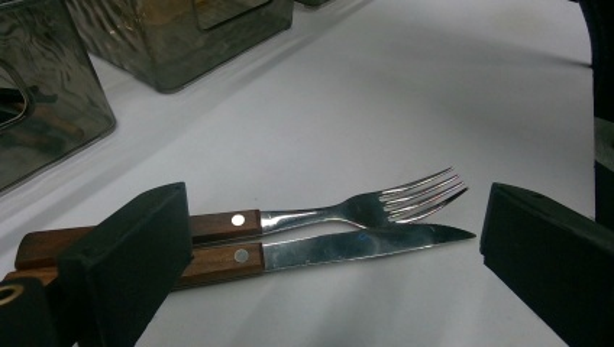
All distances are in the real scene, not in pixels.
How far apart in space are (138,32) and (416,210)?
0.627 feet

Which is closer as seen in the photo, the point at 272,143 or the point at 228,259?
the point at 228,259

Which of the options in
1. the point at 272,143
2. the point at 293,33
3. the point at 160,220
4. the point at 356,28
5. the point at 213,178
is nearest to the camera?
the point at 160,220

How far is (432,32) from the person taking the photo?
1.050 feet

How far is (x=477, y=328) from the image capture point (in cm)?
13.4

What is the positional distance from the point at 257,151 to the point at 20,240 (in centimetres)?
11.4

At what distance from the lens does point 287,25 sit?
287 millimetres

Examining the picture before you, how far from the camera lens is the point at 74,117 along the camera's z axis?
0.162m

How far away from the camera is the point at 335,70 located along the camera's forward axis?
255 millimetres

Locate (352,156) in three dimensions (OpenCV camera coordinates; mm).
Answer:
(28, -10, 194)

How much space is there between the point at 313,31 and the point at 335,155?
16.1cm

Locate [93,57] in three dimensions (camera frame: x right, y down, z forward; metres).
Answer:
(-0.159, -0.087, 0.232)

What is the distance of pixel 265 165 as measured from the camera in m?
0.182

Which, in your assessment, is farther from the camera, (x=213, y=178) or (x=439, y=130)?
(x=439, y=130)

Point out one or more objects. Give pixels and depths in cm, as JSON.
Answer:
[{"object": "knife", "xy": [362, 245], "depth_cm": 14.9}, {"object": "fork", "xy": [375, 207], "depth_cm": 16.7}]

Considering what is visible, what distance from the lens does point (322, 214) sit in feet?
0.526

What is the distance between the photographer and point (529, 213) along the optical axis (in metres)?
0.070
